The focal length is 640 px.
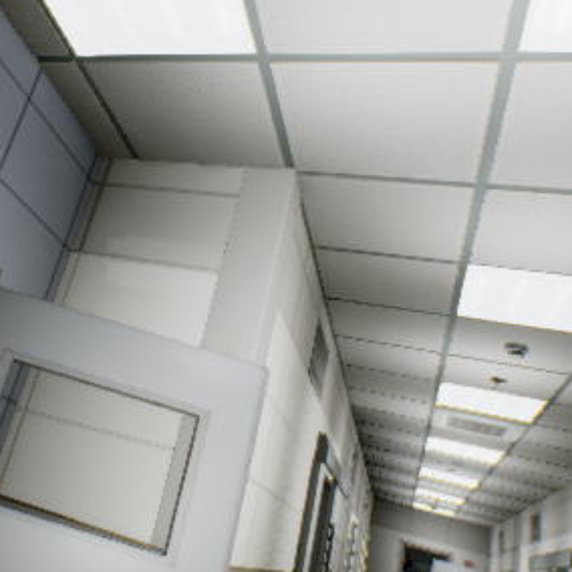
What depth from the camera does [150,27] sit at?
285cm

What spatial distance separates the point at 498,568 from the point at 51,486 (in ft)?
52.7

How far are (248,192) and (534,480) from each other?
9106 millimetres

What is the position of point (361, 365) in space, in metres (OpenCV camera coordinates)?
(0.72, 0.83, 7.42)

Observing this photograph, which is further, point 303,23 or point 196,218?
point 196,218

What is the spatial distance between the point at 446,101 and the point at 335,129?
563mm

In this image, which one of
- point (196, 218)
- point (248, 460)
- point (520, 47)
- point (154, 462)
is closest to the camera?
point (520, 47)

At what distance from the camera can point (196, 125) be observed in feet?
11.7

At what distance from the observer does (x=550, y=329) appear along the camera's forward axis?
5.41m

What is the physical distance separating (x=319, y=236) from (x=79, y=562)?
105 inches

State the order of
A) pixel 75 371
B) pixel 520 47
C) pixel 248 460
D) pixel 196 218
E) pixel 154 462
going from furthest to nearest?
pixel 196 218, pixel 154 462, pixel 248 460, pixel 75 371, pixel 520 47

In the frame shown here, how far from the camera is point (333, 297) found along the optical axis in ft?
18.5

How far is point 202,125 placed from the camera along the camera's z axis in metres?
3.55

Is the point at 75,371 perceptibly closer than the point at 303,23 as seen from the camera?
No

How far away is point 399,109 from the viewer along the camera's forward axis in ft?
10.4

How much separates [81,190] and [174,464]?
1762 mm

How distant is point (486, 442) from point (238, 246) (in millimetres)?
6856

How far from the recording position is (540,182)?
3.57m

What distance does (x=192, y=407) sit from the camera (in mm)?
3016

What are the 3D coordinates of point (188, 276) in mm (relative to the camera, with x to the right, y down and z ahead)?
(-584, -58, 3690)

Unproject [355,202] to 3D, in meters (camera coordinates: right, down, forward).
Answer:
(0.38, -0.52, 4.08)

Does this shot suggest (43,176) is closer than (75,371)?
No

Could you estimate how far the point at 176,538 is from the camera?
284cm
